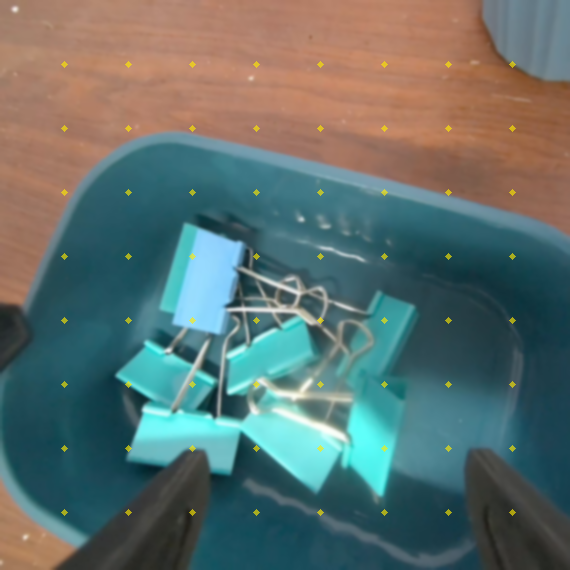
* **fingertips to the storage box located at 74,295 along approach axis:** 8.6cm
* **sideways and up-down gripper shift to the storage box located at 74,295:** 13.3cm left / 0.8cm up
